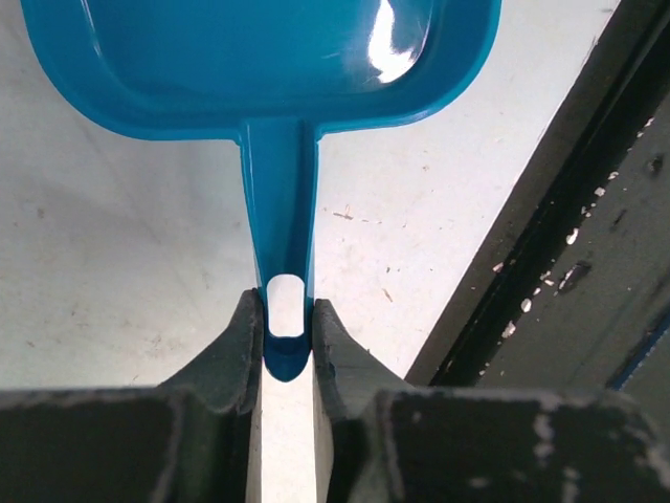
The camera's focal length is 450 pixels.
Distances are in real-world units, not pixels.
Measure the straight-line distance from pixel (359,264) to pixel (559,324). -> about 0.092 metres
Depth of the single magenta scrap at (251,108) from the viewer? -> I'd need a view that shows the single magenta scrap, and this one doesn't.
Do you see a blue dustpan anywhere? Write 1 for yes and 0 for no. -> 1
